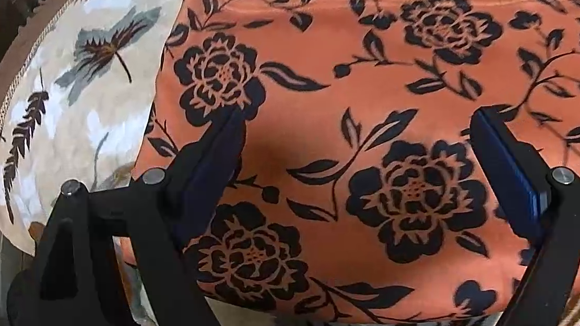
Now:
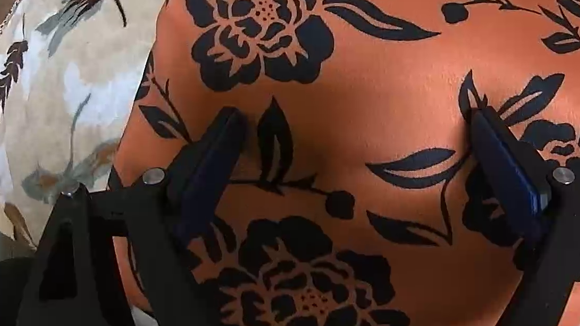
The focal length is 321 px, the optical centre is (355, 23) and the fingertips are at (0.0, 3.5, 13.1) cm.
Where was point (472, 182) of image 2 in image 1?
[353, 183]
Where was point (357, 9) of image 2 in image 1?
[280, 72]
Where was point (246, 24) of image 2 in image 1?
[213, 83]
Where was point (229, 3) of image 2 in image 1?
[202, 69]
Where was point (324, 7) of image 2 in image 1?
[260, 71]
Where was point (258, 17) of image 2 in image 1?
[220, 78]
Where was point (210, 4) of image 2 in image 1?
[189, 69]
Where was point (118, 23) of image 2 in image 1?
[125, 80]
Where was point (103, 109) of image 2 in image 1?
[119, 142]
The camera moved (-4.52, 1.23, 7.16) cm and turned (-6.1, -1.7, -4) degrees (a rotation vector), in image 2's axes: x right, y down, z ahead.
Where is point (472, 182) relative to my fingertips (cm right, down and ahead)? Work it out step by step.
Match in image 1: (353, 183)
Lens distortion: too large to triangulate
Depth: about 10.2 cm
Right of the camera: about 4.3 cm
Down from the camera: about 5.9 cm
From the fingertips = (right, down, depth) - fingertips = (4.3, 5.9, 10.2) - (0.0, 3.5, 13.1) = (4.3, 2.4, -2.9) cm
Between the fingers? maybe
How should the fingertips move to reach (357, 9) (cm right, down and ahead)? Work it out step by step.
Match in image 1: (280, 72)
Lens distortion: small
Without the rotation = (280, 72) rotated by (6.1, 1.7, 4) degrees = (289, 32)
Disparity in x = 289 - 357 = -68 px
Pixels from centre = 289 - 355 = -66 px
Depth = (focal length * move right - pixels from centre * move ahead) / disparity = (321 * (-4.52) - (-66) * 7.16) / (-68) = (-1450.92 - (-472.56)) / (-68) = -978.36 / (-68) = 14.4 cm
Right of the camera = (x - centre x) * depth / focal length = (357 - 355) * 14.4 / 321 = 0.1 cm
Down from the camera = (y - centre y) * depth / focal length = (9 - 23) * 14.4 / 321 = -0.6 cm
From the fingertips = (right, down, depth) - fingertips = (0.1, -0.6, 14.4) - (0.0, 3.5, 13.1) = (0.1, -4.1, 1.3) cm
Between the fingers? no
